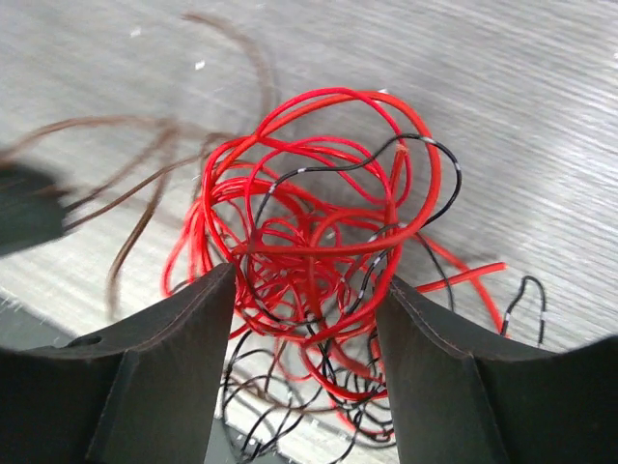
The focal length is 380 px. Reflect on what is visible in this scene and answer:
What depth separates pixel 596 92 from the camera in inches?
5.22

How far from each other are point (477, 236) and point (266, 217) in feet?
0.299

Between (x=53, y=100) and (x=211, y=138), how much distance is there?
0.089 meters

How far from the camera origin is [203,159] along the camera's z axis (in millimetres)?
176

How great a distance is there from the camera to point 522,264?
0.153 m

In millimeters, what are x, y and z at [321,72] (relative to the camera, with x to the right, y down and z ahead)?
(4, -65, 154)

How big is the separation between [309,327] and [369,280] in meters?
0.037

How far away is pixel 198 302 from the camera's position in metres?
0.104

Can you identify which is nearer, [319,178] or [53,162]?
[319,178]

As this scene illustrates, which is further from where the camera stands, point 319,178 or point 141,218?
point 141,218

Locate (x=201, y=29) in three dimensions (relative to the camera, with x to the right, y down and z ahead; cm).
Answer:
(-4.7, -8.7, 16.1)

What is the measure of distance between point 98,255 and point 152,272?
3.3cm

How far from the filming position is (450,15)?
0.138 meters

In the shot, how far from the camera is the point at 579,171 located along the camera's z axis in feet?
0.458

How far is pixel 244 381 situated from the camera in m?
0.202

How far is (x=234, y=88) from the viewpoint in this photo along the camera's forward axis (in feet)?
0.538

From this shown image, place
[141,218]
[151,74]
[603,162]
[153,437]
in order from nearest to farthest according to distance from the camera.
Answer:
[153,437], [603,162], [151,74], [141,218]

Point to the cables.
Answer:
[309,232]
